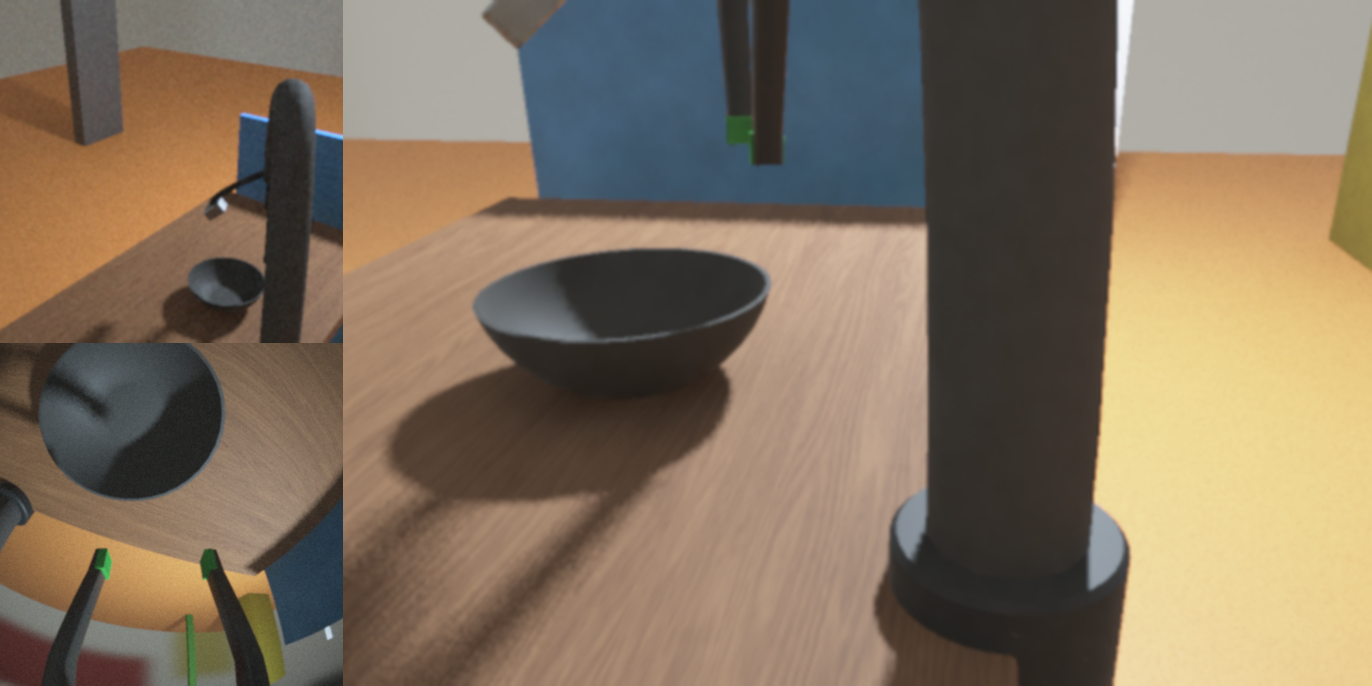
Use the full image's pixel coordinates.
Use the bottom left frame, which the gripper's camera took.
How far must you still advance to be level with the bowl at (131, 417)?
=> 11.6cm.
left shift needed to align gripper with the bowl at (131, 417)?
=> Yes.
